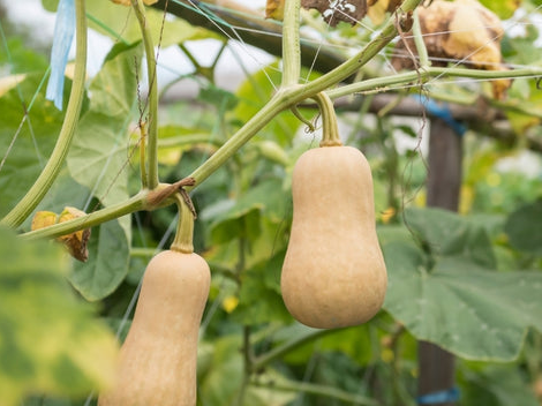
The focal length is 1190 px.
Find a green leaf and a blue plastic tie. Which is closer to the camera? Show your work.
Green leaf: at (475, 292), depth ≈ 145.4 cm
Blue plastic tie: at (442, 113), depth ≈ 172.3 cm
Depths: 145.4 < 172.3
Closer to the camera: green leaf
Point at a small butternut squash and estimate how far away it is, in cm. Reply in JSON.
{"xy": [158, 356], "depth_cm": 100.9}
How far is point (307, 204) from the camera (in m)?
1.066
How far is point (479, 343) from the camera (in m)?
1.364
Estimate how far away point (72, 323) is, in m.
0.767
